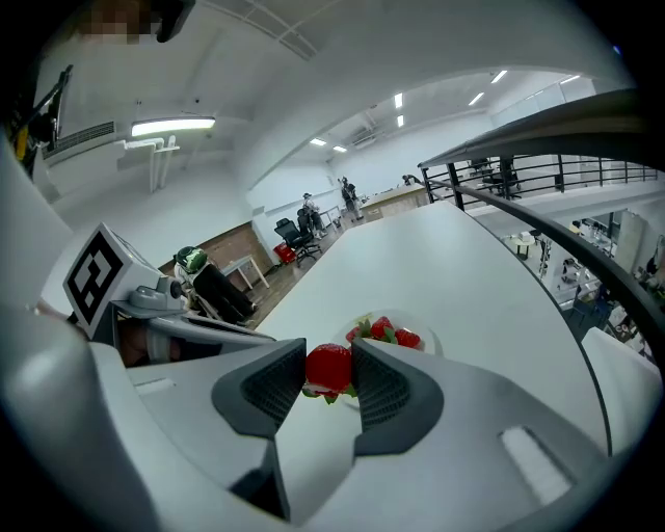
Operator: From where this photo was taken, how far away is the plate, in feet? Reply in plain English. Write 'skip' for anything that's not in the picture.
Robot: I'd estimate 0.6 feet.
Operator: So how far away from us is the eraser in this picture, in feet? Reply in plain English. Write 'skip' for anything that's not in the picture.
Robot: skip
